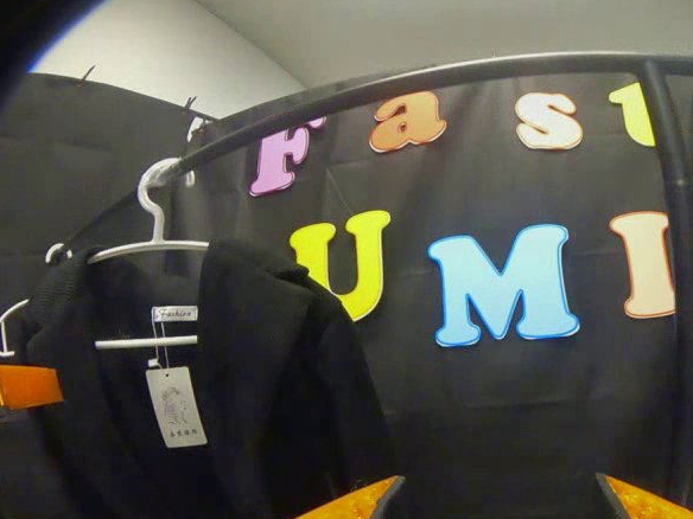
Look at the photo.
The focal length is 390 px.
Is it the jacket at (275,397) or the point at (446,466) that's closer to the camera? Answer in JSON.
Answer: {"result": "jacket at (275,397)"}
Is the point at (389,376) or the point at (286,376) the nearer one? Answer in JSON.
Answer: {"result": "point at (286,376)"}
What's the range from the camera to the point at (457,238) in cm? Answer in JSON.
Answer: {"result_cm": 93.2}
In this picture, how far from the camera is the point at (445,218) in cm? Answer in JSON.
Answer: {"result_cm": 95.6}
